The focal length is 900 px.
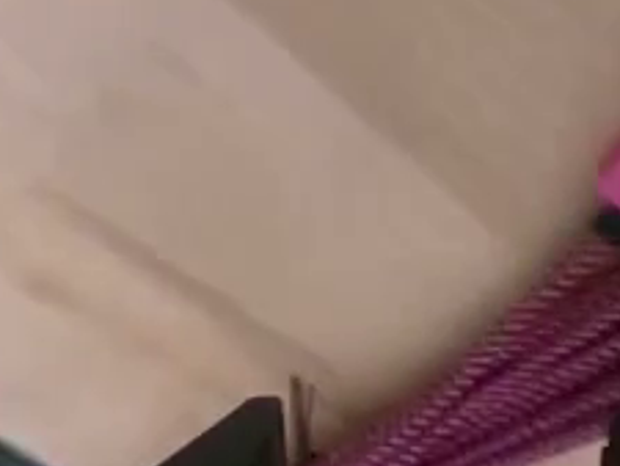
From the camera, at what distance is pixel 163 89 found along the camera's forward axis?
0.122 meters

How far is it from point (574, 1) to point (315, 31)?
3.1 cm

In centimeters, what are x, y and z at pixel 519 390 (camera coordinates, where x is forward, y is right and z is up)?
(13.3, 3.2, -2.4)

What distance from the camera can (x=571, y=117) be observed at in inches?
4.43

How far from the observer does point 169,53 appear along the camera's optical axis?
119 millimetres

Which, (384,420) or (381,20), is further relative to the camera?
(384,420)

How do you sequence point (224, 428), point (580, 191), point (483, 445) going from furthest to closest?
1. point (483, 445)
2. point (580, 191)
3. point (224, 428)

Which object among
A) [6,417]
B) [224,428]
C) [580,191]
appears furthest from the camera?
[6,417]

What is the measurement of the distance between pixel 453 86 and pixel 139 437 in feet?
0.301

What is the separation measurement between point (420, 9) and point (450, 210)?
29 millimetres

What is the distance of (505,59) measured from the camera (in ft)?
0.360

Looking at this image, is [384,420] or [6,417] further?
[6,417]

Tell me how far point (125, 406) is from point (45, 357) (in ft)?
0.054

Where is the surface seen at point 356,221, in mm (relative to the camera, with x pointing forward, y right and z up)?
(128, 7, 1)

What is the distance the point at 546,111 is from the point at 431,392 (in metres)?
0.050

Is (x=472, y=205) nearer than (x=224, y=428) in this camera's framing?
No

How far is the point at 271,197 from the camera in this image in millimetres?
129

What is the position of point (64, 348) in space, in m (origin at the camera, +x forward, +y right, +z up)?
(0.156, -0.042, -0.020)

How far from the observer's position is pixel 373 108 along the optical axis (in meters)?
0.118

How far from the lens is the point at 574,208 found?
0.394 feet

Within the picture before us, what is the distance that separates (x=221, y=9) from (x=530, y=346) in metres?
0.064

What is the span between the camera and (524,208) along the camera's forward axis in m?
0.122

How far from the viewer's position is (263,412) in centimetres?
10.2
